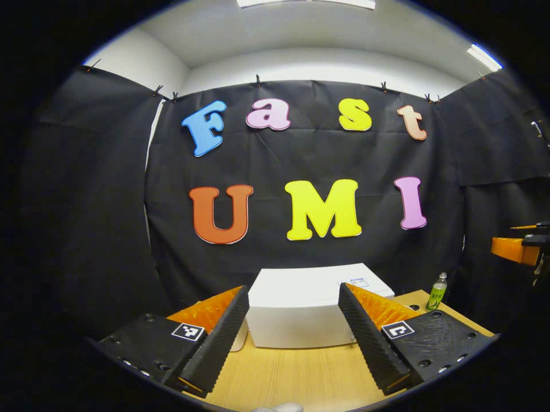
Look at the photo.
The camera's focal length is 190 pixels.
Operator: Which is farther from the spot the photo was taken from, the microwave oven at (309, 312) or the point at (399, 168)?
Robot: the point at (399, 168)
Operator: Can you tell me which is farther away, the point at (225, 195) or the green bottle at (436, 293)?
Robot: the point at (225, 195)
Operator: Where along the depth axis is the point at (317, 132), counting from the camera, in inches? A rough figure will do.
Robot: ~32 inches
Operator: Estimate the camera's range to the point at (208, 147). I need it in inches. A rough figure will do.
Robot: ~32 inches
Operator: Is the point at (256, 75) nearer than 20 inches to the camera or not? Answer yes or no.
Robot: no
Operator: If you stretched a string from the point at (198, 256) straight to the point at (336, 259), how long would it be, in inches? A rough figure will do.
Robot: ~25 inches
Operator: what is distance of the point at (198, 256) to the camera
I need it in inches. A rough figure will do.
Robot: ~31 inches
